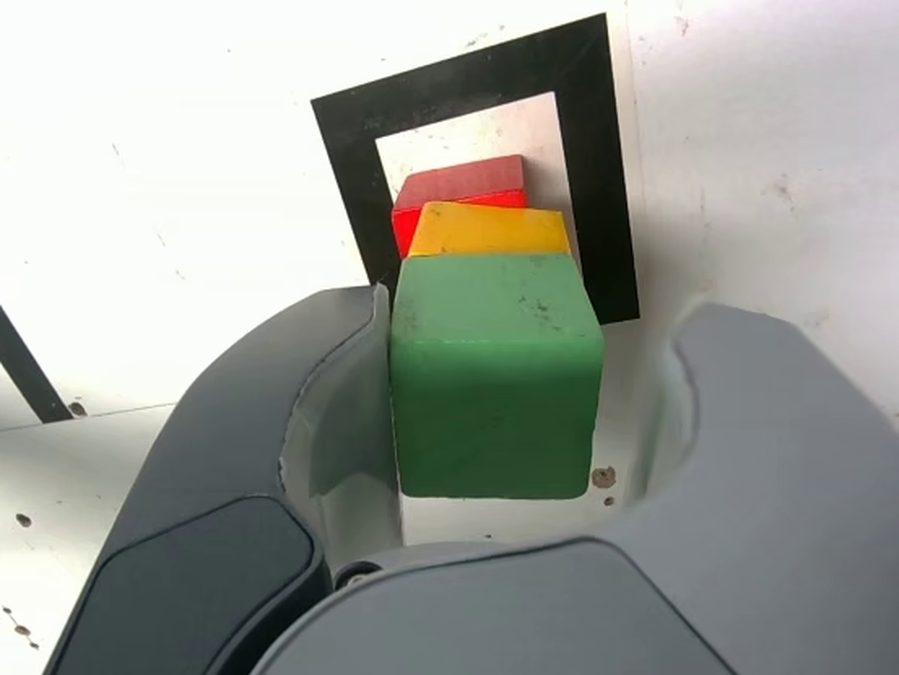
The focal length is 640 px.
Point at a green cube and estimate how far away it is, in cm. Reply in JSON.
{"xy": [496, 339], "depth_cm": 11.4}
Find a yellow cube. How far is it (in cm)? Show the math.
Position in the image: (454, 228)
Edge pixels: (416, 229), (564, 229)
Apparent size = 564 − 416 = 148 px
Physical size ≈ 3.8 cm
Depth = focal length × physical size / apparent size = 640 × 3.8 / 148 = 16.4 cm
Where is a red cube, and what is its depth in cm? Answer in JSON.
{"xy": [493, 181], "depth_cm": 19.5}
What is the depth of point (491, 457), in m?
0.122
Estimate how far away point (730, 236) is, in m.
0.217
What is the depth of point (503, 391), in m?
0.115
